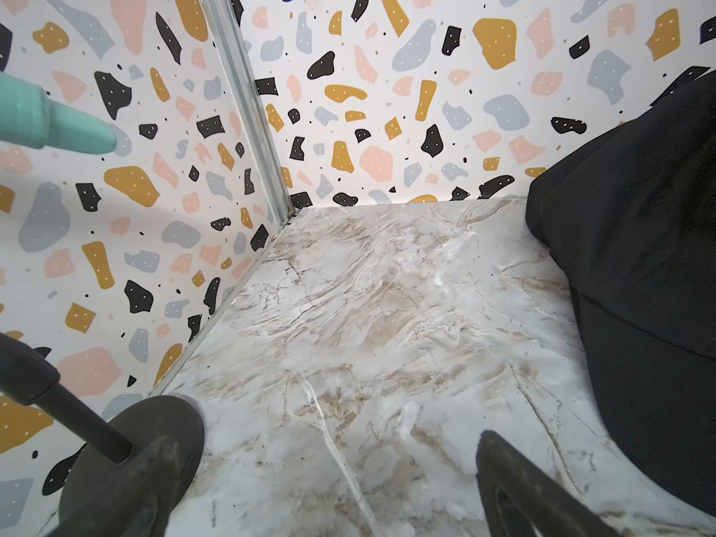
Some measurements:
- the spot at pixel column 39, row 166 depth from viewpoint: 24.9 cm.
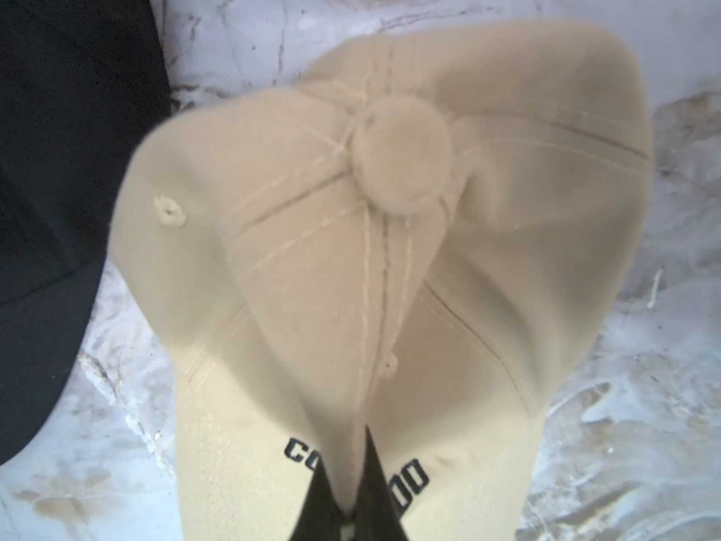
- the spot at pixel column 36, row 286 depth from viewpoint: 14.0 cm.
